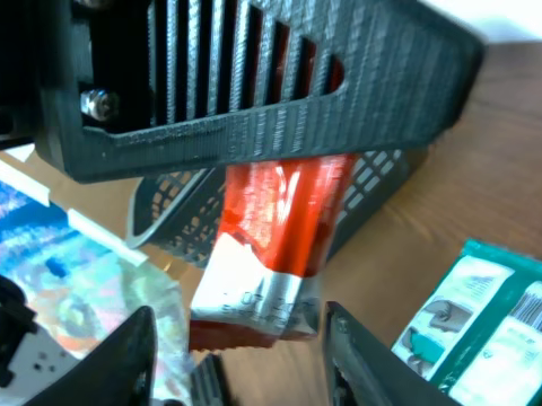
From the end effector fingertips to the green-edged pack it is 38 centimetres.
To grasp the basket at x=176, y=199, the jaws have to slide left.
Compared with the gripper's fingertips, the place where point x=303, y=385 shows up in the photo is lower.
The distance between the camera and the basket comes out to 48 centimetres.
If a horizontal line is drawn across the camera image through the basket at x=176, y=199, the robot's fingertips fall below it.
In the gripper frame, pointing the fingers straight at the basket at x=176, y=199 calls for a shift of 7 centimetres to the left and 12 centimetres down.
